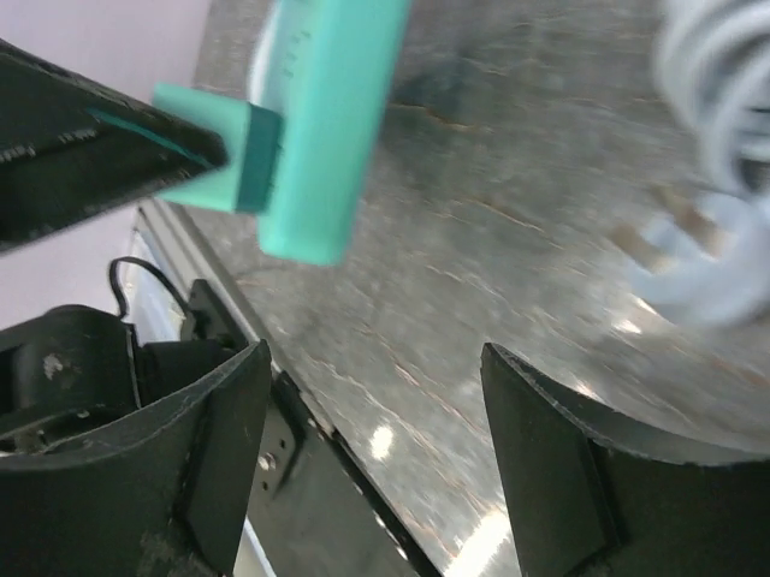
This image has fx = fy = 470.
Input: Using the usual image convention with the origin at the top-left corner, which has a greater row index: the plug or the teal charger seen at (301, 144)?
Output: The plug.
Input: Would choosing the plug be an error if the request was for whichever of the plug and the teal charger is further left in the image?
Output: Yes.
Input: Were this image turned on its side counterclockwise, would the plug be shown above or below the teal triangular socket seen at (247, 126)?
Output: Above.
